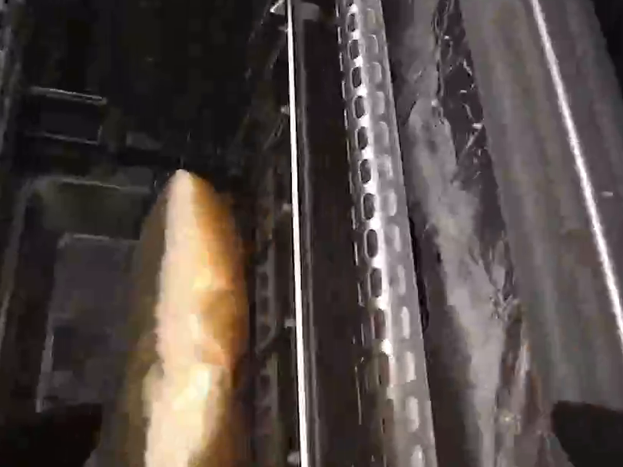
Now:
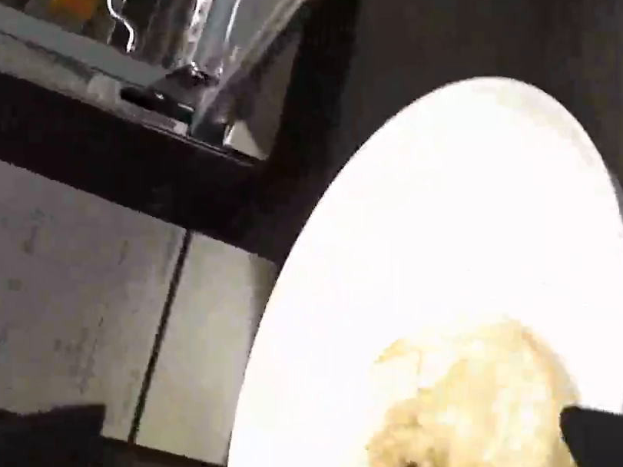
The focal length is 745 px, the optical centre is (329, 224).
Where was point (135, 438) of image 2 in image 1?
out of view
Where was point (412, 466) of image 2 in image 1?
out of view
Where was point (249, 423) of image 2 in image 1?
out of view
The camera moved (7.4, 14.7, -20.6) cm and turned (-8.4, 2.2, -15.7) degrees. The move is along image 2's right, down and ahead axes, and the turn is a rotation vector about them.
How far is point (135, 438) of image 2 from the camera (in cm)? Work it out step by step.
Same point in image 1: out of view, so can't triangulate
Depth by eye ≈ 26.4 cm
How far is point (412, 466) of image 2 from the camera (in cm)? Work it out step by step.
Same point in image 1: out of view, so can't triangulate
Depth by eye ≈ 19.2 cm
